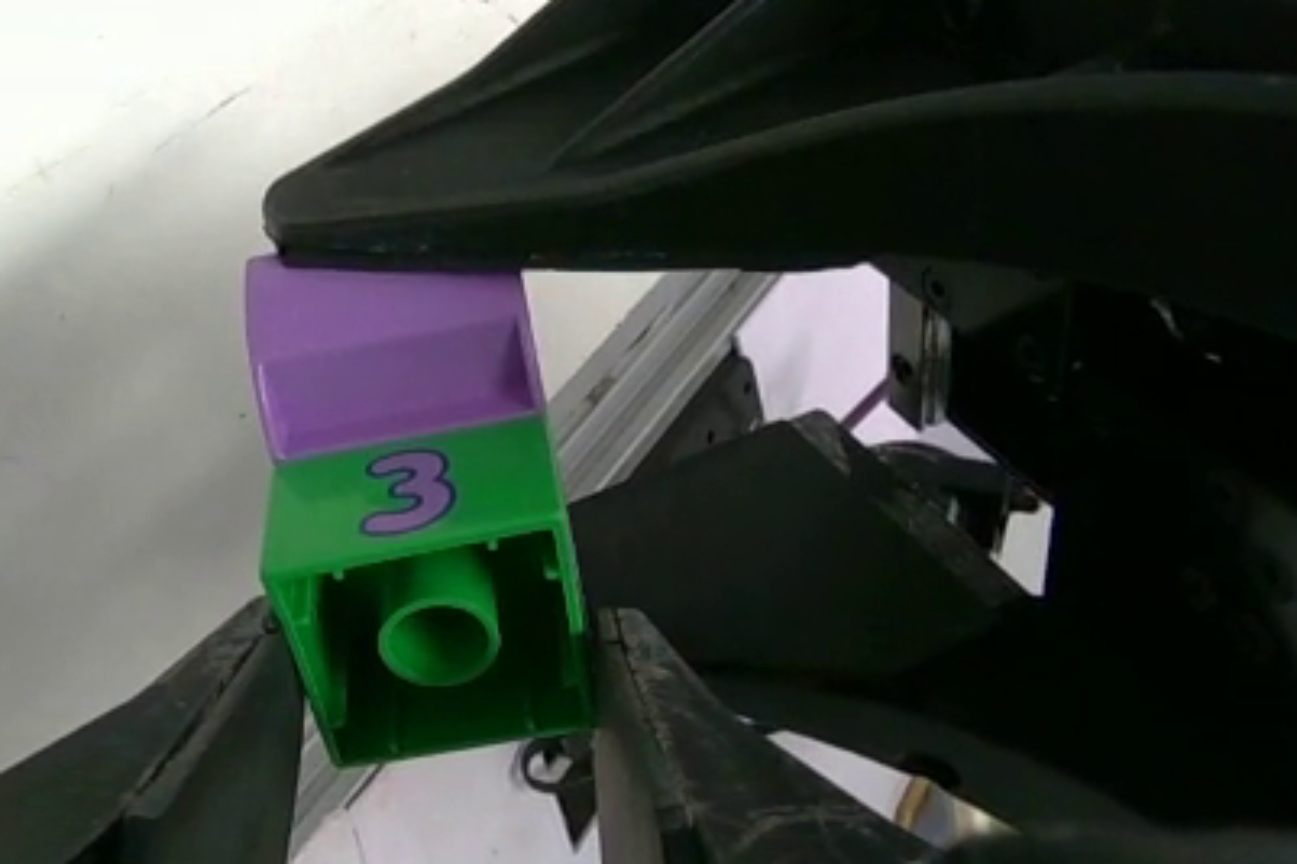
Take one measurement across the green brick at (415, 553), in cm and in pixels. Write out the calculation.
True size ~ 3.7 cm
Edges: (395, 441), (452, 749)
Apparent size = sqrt((452 - 395)**2 + (749 - 441)**2) = 313 px
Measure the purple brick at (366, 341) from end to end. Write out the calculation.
True size ~ 3.0 cm
Edges: (254, 362), (525, 313)
Apparent size = sqrt((525 - 254)**2 + (362 - 313)**2) = 275 px
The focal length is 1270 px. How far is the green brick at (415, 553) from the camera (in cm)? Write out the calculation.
Depth = focal length * true size / apparent size = 1270 * 3.7 / 313 = 15.0 cm
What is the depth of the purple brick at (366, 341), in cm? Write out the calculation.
Depth = focal length * true size / apparent size = 1270 * 3.0 / 275 = 13.9 cm
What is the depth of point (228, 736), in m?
0.11
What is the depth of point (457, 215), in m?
0.14
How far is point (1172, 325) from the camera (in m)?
0.15
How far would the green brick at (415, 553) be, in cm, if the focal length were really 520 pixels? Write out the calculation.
Depth = focal length * true size / apparent size = 520 * 3.7 / 313 = 6.1 cm
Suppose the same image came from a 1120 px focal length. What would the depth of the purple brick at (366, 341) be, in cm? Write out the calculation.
Depth = focal length * true size / apparent size = 1120 * 3.0 / 275 = 12.2 cm
